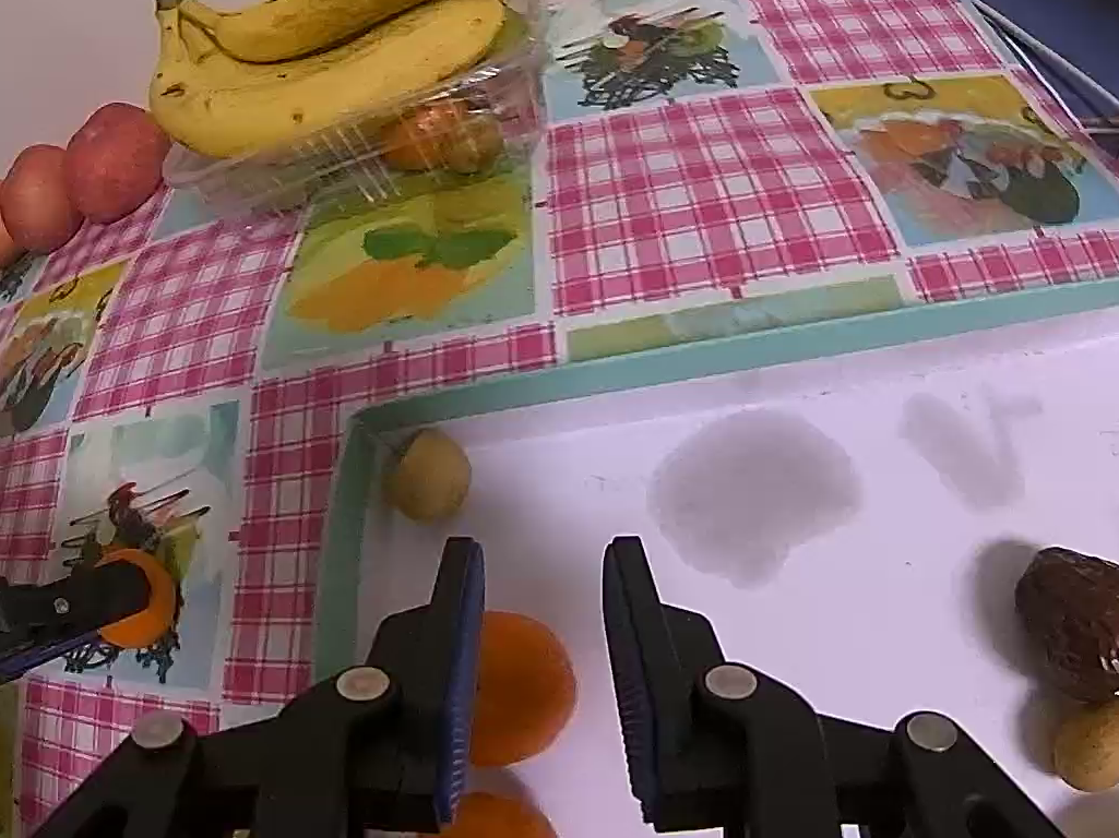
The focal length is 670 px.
Q: Which of the small tan fruit at 431,475 or the dark brown fruit at 1086,613 would a right-to-left scan of the image pass over second?
A: the small tan fruit
Q: Suppose a camera move to centre the dark brown fruit at 1086,613 is too large. Which side of centre will the dark brown fruit at 1086,613 end up on, left or right?
A: left
Q: A robot reported the dark brown fruit at 1086,613 as the less distant object compared with the small tan fruit at 431,475. Was that report accurate?
A: yes
Q: If a robot cleared objects in order of distance from the camera, farthest first, would the dark brown fruit at 1086,613 be cleared before the small tan fruit at 431,475?
A: no
Q: If this photo were rotated a quarter turn clockwise, which part would the white tray at 1105,416 end up in, top or bottom?
A: bottom
